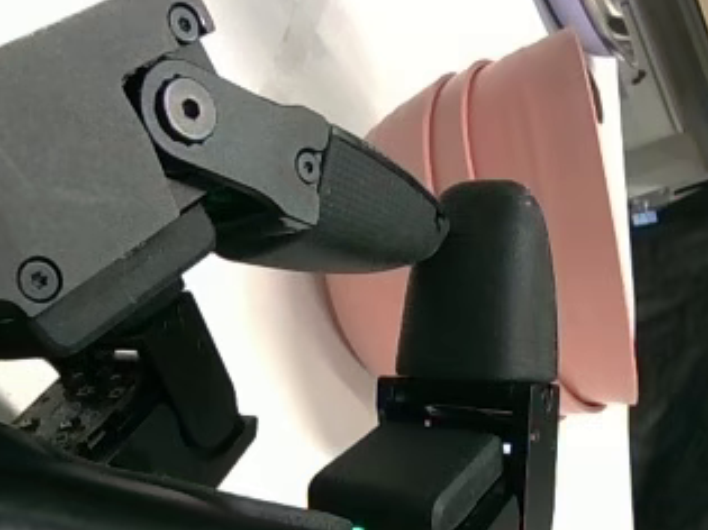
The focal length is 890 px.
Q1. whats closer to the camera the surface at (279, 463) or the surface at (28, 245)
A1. the surface at (28, 245)

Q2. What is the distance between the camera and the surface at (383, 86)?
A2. ~394 millimeters

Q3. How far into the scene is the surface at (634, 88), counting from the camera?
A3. ~1744 millimeters

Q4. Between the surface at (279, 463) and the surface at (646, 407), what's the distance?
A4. ~728 millimeters

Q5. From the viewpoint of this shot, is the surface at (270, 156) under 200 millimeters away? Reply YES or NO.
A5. YES

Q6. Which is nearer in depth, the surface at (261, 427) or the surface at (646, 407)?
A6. the surface at (261, 427)

